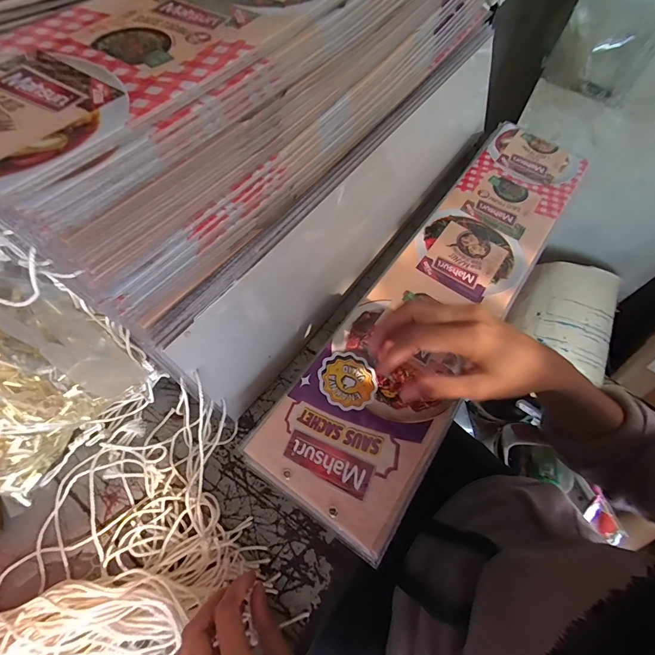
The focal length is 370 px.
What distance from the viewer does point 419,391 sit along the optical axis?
26.0cm

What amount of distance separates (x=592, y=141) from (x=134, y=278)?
875mm

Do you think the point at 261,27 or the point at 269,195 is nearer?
the point at 261,27

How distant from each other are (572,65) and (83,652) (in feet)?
3.317

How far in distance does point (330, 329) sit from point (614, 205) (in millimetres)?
797

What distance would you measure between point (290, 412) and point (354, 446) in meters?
0.062

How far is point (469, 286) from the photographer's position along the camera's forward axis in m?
0.397

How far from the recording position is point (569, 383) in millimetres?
267

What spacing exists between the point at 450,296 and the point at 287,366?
0.614 feet

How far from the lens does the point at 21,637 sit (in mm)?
266

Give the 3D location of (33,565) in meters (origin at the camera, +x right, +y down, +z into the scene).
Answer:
(-0.245, 0.198, 0.305)

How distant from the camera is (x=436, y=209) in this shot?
46.1 centimetres

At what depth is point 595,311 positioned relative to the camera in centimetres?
82.8

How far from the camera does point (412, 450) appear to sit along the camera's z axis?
1.035 feet

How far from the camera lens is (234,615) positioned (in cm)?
23.9

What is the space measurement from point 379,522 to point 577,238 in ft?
3.430

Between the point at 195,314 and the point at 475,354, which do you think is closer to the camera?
the point at 475,354

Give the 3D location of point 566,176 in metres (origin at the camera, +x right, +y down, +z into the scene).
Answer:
(0.315, -0.199, 0.483)

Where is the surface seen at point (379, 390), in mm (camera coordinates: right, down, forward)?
(48, 58, 339)

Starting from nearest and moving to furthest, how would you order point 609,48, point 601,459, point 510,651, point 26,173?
point 26,173
point 510,651
point 601,459
point 609,48

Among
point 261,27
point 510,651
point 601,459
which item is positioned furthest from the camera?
point 601,459

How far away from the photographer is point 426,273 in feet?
1.322

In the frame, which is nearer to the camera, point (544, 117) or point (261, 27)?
point (261, 27)
